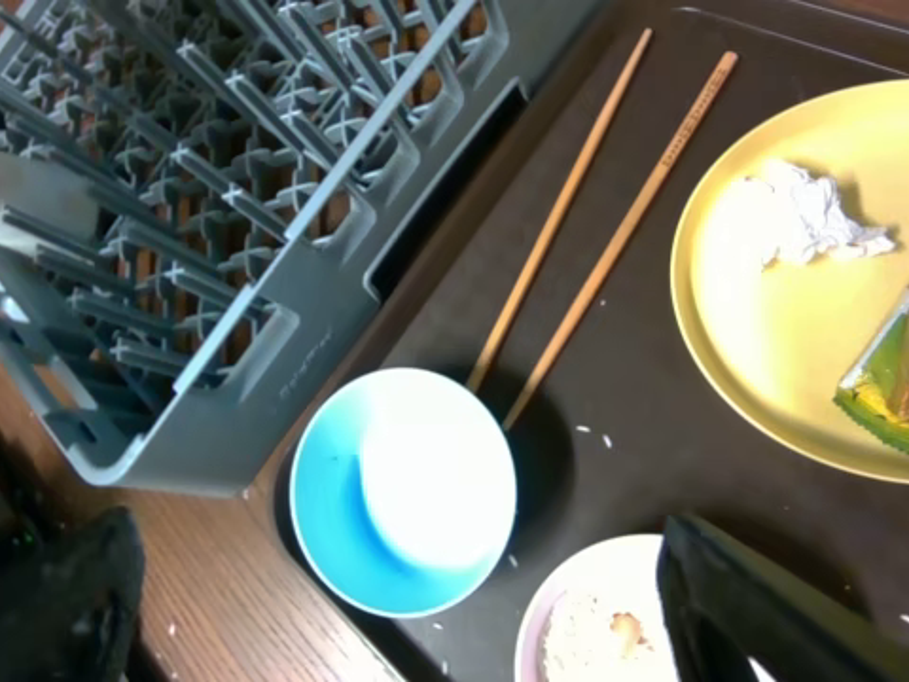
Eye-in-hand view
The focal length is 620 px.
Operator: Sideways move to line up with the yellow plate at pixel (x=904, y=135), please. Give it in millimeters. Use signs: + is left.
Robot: -235
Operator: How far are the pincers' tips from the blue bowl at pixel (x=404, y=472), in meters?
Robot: 0.254
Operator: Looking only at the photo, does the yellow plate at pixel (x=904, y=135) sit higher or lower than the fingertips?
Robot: higher
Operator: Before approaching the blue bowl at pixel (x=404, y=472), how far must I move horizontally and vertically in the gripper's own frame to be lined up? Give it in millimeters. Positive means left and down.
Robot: (-6, 141)
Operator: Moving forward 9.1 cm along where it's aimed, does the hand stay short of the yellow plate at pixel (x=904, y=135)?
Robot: yes
